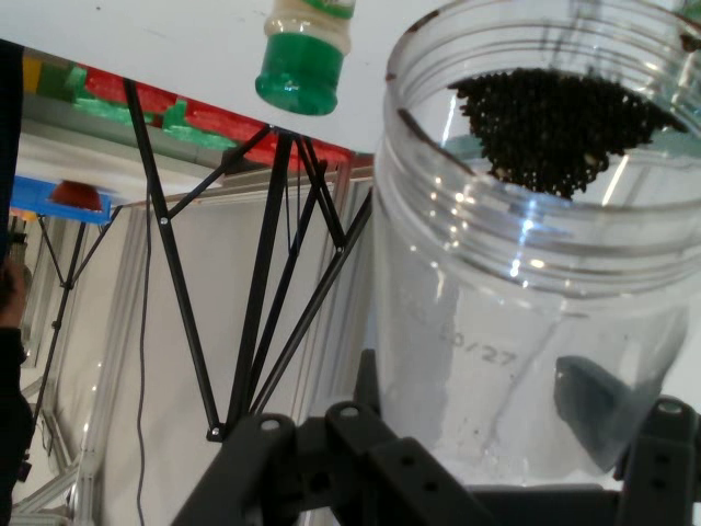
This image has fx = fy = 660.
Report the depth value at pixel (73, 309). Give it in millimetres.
about 3498 millimetres
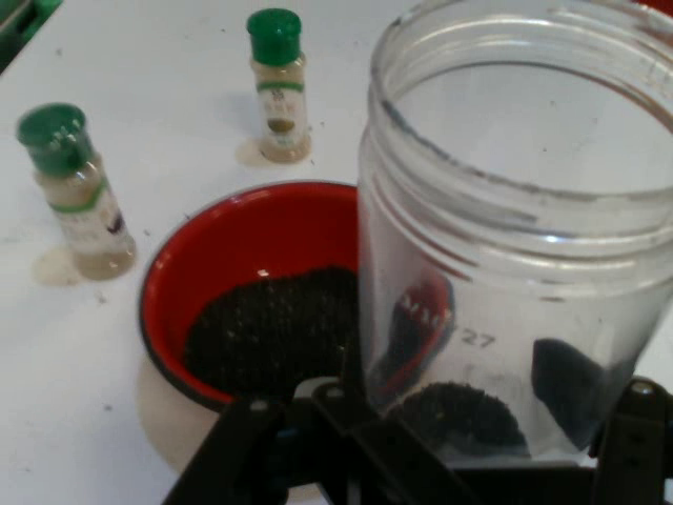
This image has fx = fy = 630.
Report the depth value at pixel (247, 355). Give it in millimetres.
about 296 millimetres
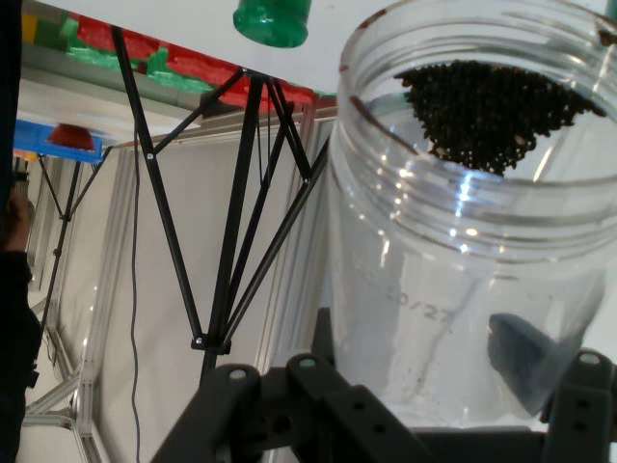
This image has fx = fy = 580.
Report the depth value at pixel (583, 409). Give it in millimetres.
about 110 millimetres
